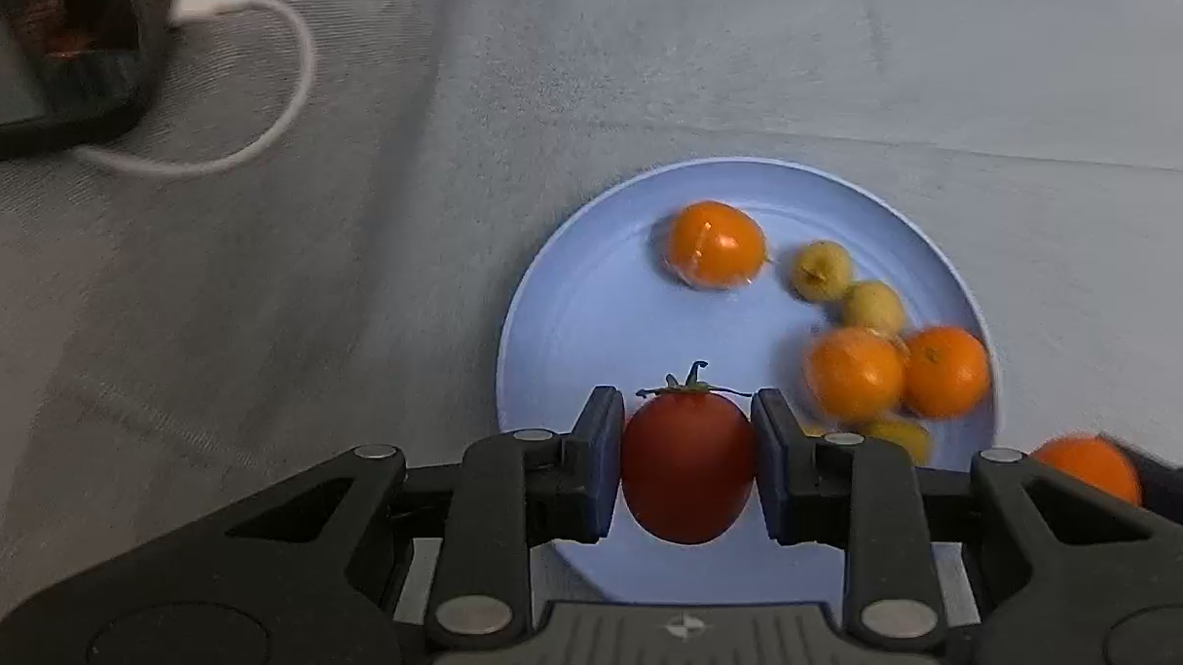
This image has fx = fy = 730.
Advising a photographer using on-camera flash on two matching objects: which risks being overexposed, the small orange at pixel (714, 243) or the red tomato at pixel (687, 451)?
Answer: the red tomato
Compared with the red tomato at pixel (687, 451), does the small orange at pixel (714, 243) need the focus ring turned more toward infinity?
Answer: yes
